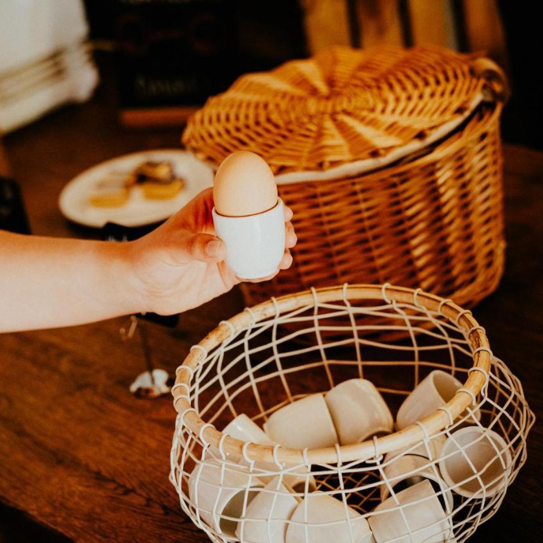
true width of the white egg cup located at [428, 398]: 5.4 centimeters
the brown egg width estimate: 4.4 centimeters
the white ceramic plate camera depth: 132.8 centimeters
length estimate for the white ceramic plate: 18.7 centimeters
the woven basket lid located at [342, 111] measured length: 29.0 centimeters
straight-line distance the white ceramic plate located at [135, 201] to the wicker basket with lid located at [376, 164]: 47.0 centimeters
